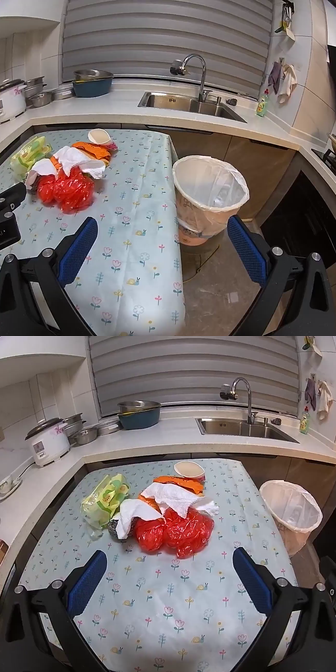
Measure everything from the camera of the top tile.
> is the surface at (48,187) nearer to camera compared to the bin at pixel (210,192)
yes
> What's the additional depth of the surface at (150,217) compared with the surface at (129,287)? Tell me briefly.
Something like 4.7 in.
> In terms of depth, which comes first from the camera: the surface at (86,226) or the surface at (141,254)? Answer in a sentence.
It's the surface at (86,226).
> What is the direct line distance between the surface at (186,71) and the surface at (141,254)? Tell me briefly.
About 34.6 in.
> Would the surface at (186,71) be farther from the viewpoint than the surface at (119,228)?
yes
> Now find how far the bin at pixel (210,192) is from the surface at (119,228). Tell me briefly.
Roughly 16.8 in.
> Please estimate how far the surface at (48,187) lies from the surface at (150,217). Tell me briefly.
9.4 in
